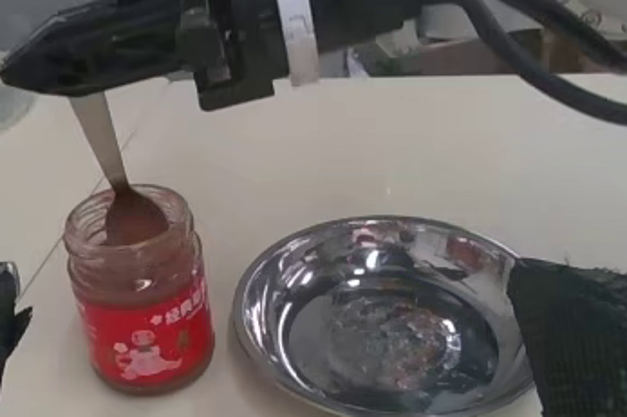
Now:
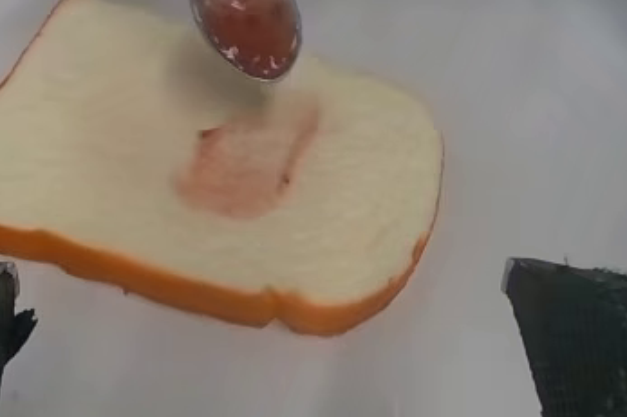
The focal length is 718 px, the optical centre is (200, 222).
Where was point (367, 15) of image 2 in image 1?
out of view
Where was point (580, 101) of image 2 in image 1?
out of view
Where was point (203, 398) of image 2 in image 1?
out of view
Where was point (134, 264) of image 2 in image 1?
out of view
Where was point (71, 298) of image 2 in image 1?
out of view
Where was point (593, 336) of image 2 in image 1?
on the gripper
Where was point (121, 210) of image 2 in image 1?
out of view
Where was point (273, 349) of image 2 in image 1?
out of view
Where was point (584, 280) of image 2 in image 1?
on the gripper
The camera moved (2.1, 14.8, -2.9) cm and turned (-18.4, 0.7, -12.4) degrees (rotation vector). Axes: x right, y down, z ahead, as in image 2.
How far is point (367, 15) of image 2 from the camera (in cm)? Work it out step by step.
Same point in image 1: out of view, so can't triangulate
Depth ≈ 28.8 cm
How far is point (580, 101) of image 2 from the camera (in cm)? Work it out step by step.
Same point in image 1: out of view, so can't triangulate
Depth ≈ 26.0 cm
